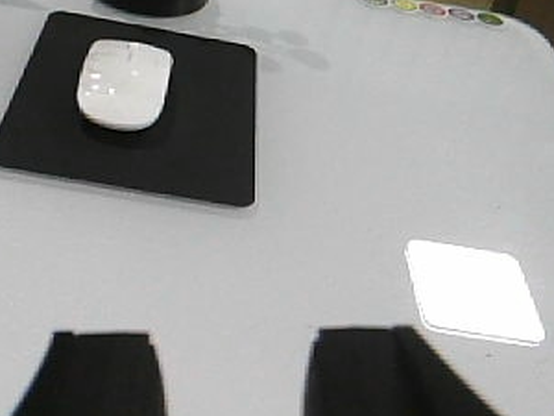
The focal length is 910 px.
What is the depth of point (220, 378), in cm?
44.1
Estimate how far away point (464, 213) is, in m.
0.59
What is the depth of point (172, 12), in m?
0.74
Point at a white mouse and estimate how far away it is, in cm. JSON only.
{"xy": [122, 84], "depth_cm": 59.7}
